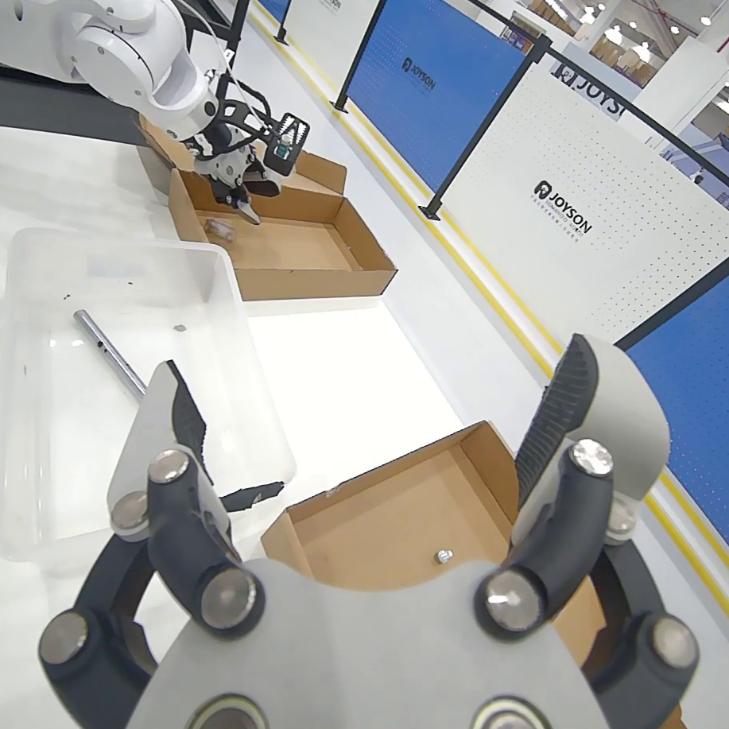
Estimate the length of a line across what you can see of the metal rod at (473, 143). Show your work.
Actual size: about 113.9 cm
Opposite edges: (426, 216), (543, 36)
Size in the image = sqrt((543 - 426)^2 + (216 - 36)^2) = 215 px
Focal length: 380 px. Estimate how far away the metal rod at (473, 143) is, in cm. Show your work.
Distance from the camera = focal length * actual size / size in the image = 380 * 113.9 / 215 = 201.3 cm
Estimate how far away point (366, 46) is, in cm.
261.4
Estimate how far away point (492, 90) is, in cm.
208.2
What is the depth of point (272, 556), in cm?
33.2
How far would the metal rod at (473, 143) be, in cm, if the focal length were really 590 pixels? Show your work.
Distance from the camera = focal length * actual size / size in the image = 590 * 113.9 / 215 = 312.6 cm
